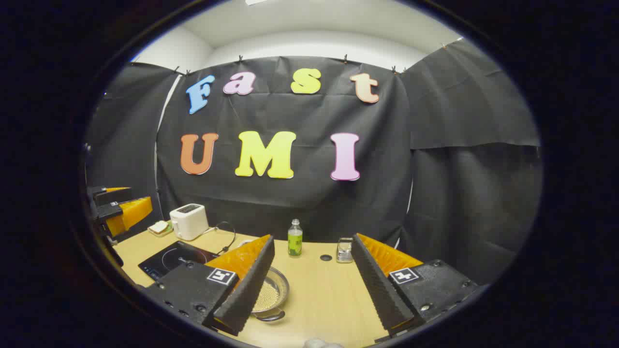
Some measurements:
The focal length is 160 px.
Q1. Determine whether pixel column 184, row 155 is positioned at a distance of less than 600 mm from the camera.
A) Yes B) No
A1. B)

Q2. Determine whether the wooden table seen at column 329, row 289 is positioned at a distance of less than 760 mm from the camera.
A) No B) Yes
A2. B)

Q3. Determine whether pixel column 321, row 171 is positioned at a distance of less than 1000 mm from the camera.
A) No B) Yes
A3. B)

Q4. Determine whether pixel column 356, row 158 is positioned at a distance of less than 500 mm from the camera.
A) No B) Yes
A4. A)

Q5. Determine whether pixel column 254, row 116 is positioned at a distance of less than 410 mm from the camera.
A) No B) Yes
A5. A)

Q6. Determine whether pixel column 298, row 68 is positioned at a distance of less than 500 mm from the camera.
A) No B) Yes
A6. A)

